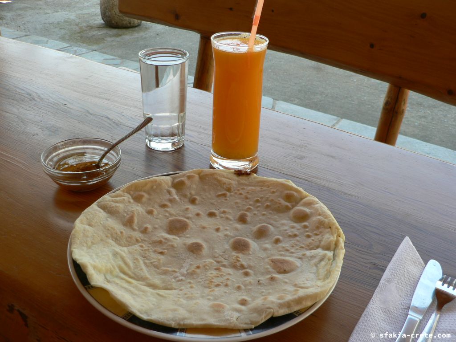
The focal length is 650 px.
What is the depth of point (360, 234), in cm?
64.6
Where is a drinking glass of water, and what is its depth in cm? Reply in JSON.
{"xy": [164, 95], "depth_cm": 75.5}
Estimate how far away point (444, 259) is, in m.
0.621
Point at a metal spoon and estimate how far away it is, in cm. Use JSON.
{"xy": [122, 139], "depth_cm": 72.3}
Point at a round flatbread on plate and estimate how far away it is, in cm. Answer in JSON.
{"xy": [209, 249], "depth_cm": 59.5}
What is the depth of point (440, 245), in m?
0.637
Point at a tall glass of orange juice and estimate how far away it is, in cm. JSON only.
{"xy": [236, 100], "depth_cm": 70.2}
